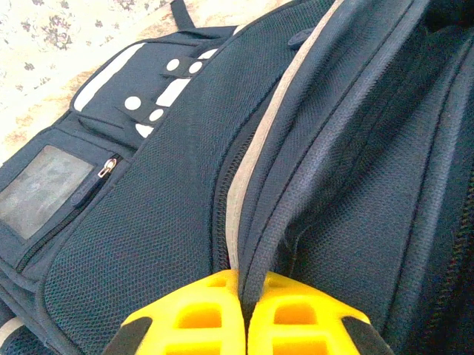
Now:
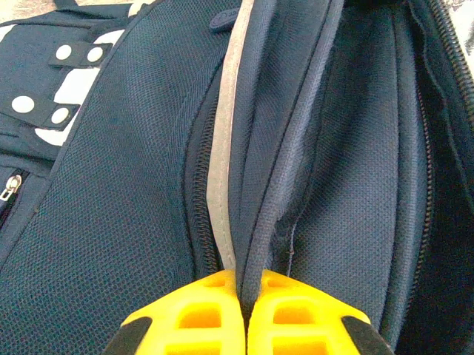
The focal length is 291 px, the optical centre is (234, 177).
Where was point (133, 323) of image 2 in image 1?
on the gripper
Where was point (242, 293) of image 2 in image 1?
on the gripper
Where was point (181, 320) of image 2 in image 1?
on the gripper
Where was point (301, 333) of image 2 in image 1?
on the gripper
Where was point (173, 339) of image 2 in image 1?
on the gripper
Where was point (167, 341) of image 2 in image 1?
on the gripper
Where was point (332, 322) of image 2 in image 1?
on the gripper
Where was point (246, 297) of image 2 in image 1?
on the gripper
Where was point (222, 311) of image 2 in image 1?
on the gripper
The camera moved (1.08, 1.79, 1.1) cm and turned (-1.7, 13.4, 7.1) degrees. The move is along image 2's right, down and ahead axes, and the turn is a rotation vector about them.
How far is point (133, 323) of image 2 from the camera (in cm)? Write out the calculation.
Same point in image 1: it moves with the camera, so can't triangulate
Depth by eye ≈ 6.2 cm
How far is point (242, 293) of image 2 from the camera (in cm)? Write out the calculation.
Same point in image 1: it moves with the camera, so can't triangulate
Depth by eye ≈ 7.3 cm
